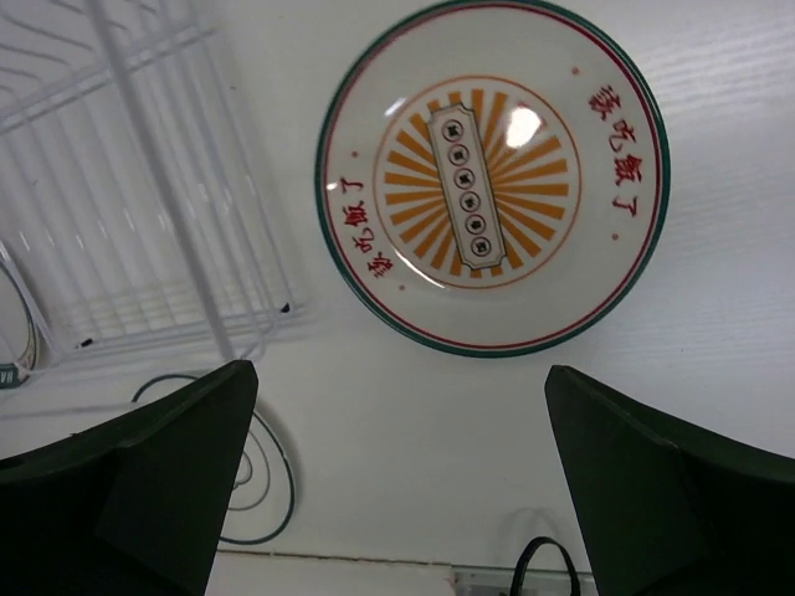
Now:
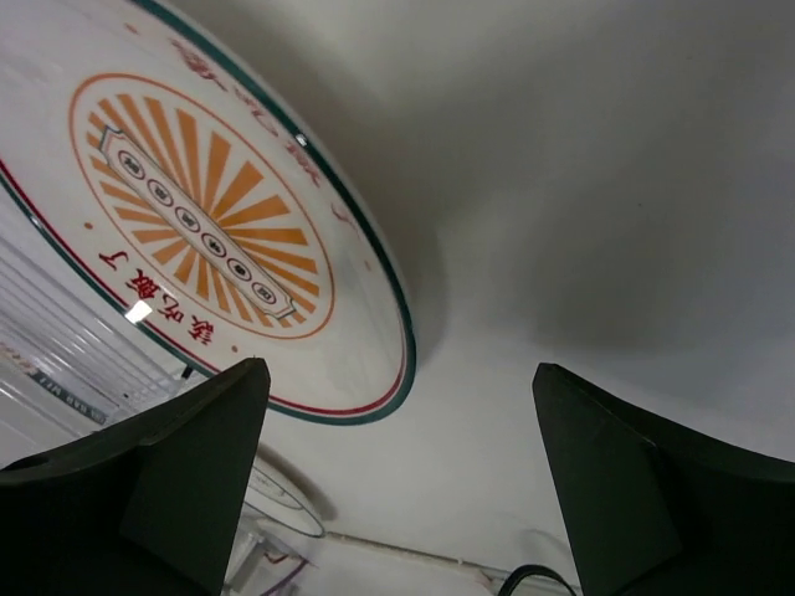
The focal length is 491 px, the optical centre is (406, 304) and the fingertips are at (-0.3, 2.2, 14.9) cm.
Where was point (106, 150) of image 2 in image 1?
[438, 115]
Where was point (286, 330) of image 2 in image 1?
[470, 280]
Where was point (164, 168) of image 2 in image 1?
[484, 142]
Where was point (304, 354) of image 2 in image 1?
[469, 303]
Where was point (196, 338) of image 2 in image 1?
[371, 270]
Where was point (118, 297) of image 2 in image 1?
[329, 214]
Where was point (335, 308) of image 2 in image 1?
[537, 270]
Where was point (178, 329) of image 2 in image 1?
[359, 258]
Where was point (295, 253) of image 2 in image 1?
[542, 223]
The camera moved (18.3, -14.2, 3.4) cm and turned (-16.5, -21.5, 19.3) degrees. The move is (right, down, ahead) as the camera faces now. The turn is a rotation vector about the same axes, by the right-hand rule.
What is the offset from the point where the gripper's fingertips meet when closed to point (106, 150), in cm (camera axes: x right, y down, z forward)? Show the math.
In image 1: (438, 115)
Lens distortion: small
Without the rotation = (438, 115) rotated by (16.5, 21.5, -19.3) degrees = (545, -134)
Shift in x = 545 - 106 = 439 px
Pixels from centre = 545 - 406 = 139 px
Depth = (focal length * move right - pixels from centre * move ahead) / shift = (491 * 18.3 - 139 * 3.4) / 439 = (8985.3 - 472.6) / 439 = 8512.7 / 439 = 19.4 cm
Right of the camera: about -12.1 cm
Down from the camera: about -6.1 cm
Offset = (right, down, depth) - fingertips = (-12.1, -6.1, 19.4) - (-0.3, 2.2, 14.9) = (-11.8, -8.3, 4.5) cm
Would the fingertips close on that exact spot? no
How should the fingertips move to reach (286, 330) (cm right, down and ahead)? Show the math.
In image 1: (470, 280)
Lens distortion: small
Without the rotation = (470, 280) rotated by (16.5, 21.5, -19.3) degrees = (645, 60)
Shift in x = 645 - 286 = 359 px
Pixels from centre = 645 - 406 = 239 px
Depth = (focal length * move right - pixels from centre * move ahead) / shift = (491 * 18.3 - 239 * 3.4) / 359 = (8985.3 - 812.6) / 359 = 8172.7 / 359 = 22.8 cm
Right of the camera = (x - centre x) * depth / focal length = (286 - 406) * 22.8 / 491 = -5.6 cm
Down from the camera = (y - centre y) * depth / focal length = (330 - 304) * 22.8 / 491 = 1.2 cm
Offset = (right, down, depth) - fingertips = (-5.6, 1.2, 22.8) - (-0.3, 2.2, 14.9) = (-5.3, -1.0, 7.9) cm
Would the fingertips close on that exact spot? no
